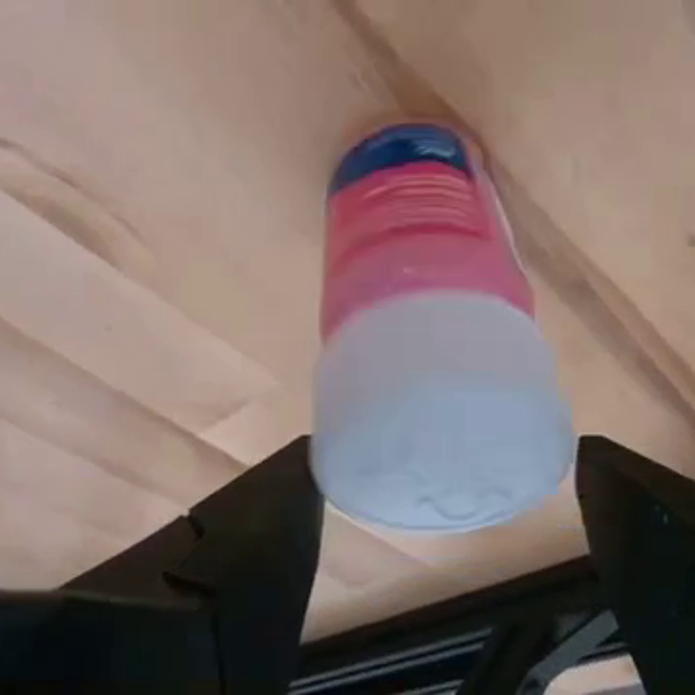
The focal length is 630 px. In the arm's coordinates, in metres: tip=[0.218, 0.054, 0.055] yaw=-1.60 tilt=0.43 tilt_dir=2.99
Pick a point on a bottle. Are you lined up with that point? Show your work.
Bottle: at (444, 433)
Spot straight below the gripper: (457, 251)
Offset right in the picture ~ -0.004 m
Offset up in the picture ~ 0.022 m (measured parallel to the ground, though from here the point appears below the landing spot)
Picture right, in the arm's axes = (cos(yaw), sin(yaw)) = (cos(-1.60), sin(-1.60)) = (-0.029, -1.000)
Picture up, in the arm's axes = (-sin(yaw), cos(yaw)) = (1.000, -0.029)
Move = offset right * picture right + offset up * picture up = -0.004 * (-0.029, -1.000) + 0.022 * (1.000, -0.029) = (0.022, 0.003) m
Target = tip + move = (0.218, 0.054) + (0.022, 0.003) = (0.240, 0.057) m
Length of the move = sqrt(0.022**2 + 0.003**2) = 0.022 m
Lined up (within 0.02 m)? 0.022 >= 0.02, so no
